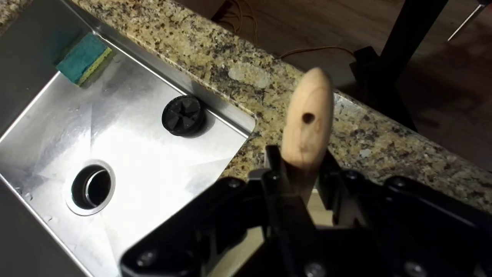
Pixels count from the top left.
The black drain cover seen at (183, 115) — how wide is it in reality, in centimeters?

8.7 cm

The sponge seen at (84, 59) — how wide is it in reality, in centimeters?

7.4 cm

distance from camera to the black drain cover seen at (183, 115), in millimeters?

545 mm

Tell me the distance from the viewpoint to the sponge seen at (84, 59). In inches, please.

24.8 in

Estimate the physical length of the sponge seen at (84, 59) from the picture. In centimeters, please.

11.0 cm

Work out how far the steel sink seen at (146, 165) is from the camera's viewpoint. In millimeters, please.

564 mm

